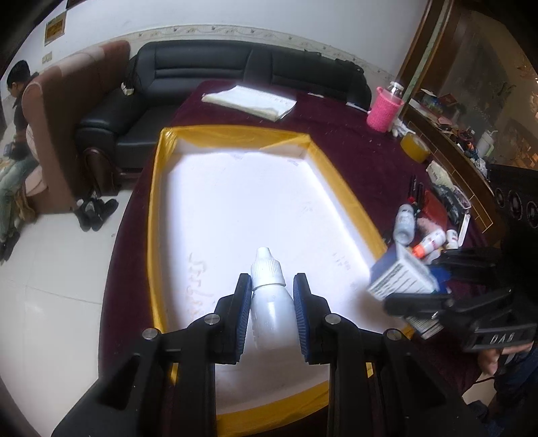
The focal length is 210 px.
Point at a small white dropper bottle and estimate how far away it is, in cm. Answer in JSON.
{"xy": [271, 305], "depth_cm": 10.4}
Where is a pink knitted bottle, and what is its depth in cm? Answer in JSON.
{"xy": [383, 111], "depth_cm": 49.0}
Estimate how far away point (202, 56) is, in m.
0.94
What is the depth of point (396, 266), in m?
0.12
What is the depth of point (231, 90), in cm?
46.4
